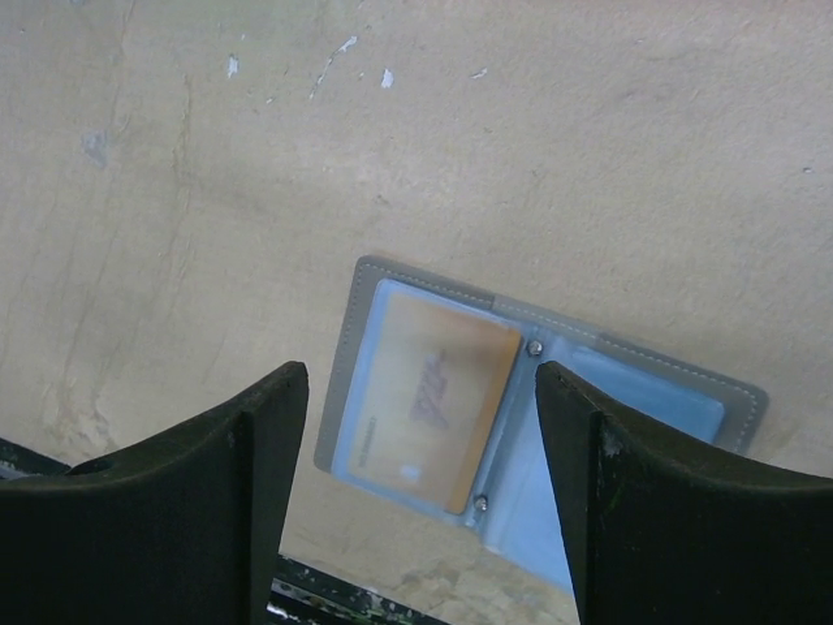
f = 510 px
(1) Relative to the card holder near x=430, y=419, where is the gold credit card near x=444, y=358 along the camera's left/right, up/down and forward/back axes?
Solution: right by 6 mm, up by 26 mm and back by 5 mm
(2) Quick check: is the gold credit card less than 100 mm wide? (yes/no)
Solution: yes
